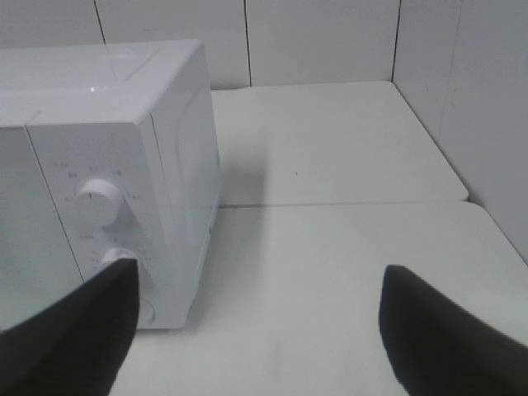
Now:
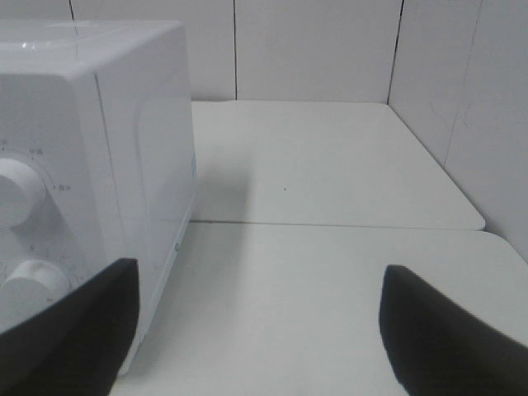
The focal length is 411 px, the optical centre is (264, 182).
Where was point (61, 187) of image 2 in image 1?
[133, 196]
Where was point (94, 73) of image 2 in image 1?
[150, 113]
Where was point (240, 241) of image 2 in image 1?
[261, 221]
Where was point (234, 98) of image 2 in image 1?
[249, 85]
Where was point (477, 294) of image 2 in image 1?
[458, 255]
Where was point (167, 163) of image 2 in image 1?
[199, 164]
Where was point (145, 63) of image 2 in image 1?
[180, 93]
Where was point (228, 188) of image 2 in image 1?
[248, 175]
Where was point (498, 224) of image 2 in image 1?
[482, 195]
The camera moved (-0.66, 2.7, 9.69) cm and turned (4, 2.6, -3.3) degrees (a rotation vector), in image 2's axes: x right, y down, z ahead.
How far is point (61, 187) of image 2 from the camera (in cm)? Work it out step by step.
Match in image 1: (133, 196)
Lens distortion: small
Corrected for the turn = (133, 196) rotated by (-4, -2.6, 3.3) degrees = (110, 217)
Shift in x = 110 − 61 = 49 px
Pixels from centre = 110 − 264 = -154 px
Depth = (focal length × move right − pixels from centre × move ahead) / shift = (411 × (-0.66) − (-154) × 9.69) / 49 = (-271.26 − (-1492.26)) / 49 = 1221 / 49 = 24.9 cm
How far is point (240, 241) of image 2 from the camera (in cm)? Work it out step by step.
Match in image 1: (261, 221)
Lens distortion: small
Corrected for the turn = (261, 221) rotated by (-4, -2.6, 3.3) degrees = (239, 249)
Shift in y = 249 − 241 = 8 px, too small to triangulate
Depth ≈ 51.2 cm
